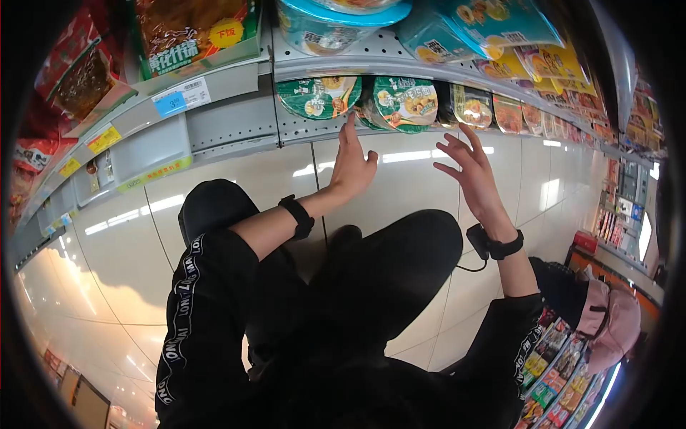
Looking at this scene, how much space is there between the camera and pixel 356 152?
14.43 inches

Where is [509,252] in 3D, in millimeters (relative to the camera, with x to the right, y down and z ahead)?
(278, 63, 277)

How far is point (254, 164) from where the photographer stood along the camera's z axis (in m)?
0.660

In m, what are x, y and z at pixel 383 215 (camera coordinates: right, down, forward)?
(0.163, 0.007, 0.826)

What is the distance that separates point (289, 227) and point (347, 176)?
12.5cm

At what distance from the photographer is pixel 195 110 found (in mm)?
397

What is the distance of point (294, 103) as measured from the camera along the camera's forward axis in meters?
0.291

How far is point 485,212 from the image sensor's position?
0.921 ft

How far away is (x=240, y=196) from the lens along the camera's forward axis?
32.5 cm

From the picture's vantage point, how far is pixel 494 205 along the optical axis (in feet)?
0.863

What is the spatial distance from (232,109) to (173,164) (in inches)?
7.48

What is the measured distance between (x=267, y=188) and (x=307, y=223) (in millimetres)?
473

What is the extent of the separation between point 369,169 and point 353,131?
78 millimetres

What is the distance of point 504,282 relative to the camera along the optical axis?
0.296 m

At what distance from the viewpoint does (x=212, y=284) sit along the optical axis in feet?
0.736

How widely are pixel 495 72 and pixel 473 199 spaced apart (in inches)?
9.32

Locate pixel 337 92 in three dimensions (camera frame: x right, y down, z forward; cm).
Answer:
(-0.5, -18.9, 30.3)
